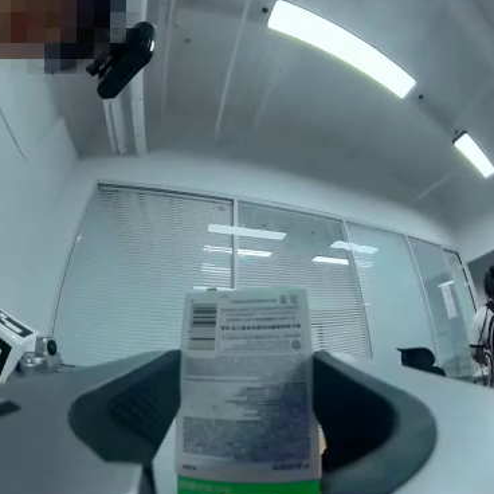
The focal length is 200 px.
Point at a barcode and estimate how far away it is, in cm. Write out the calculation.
Pixel: (202, 328)
Endpoints: (200, 349), (204, 304)
Apparent size = sqrt((204 - 200)^2 + (349 - 304)^2) = 45 px
Real size ≈ 2.5 cm
Depth = focal length * real size / apparent size = 200 * 2.5 / 45 = 11.1 cm
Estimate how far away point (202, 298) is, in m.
0.11
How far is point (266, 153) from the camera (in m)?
2.00
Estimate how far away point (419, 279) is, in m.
1.94
